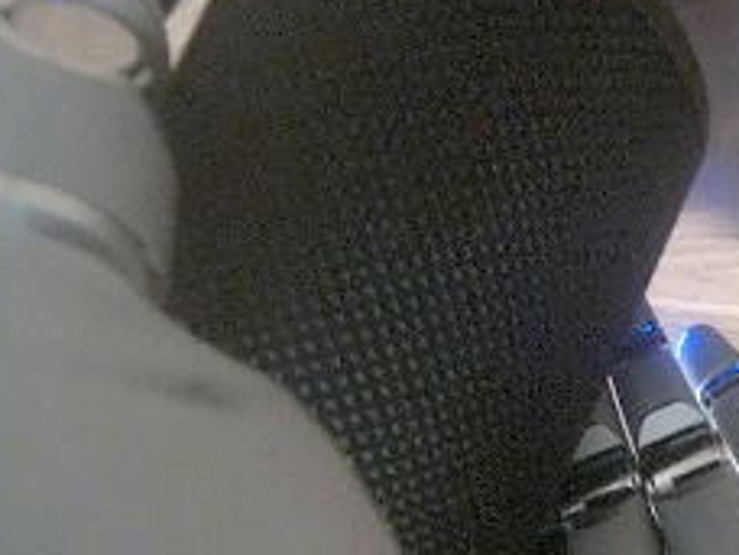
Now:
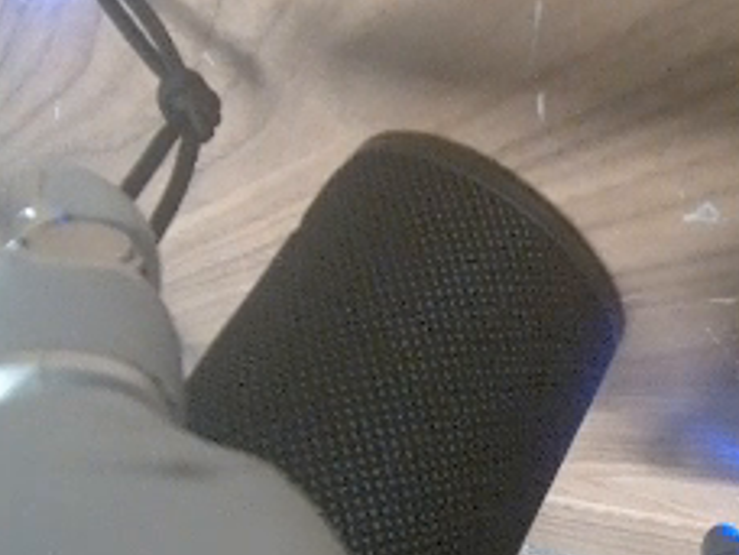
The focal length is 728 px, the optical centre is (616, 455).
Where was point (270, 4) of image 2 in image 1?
out of view
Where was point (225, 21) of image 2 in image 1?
out of view
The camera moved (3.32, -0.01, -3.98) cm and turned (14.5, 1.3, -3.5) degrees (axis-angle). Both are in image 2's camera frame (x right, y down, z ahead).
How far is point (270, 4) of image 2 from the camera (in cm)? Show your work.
In image 1: out of view, so can't triangulate
Estimated depth ≈ 14.6 cm
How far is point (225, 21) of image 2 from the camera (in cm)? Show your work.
In image 1: out of view, so can't triangulate
Estimated depth ≈ 15.6 cm
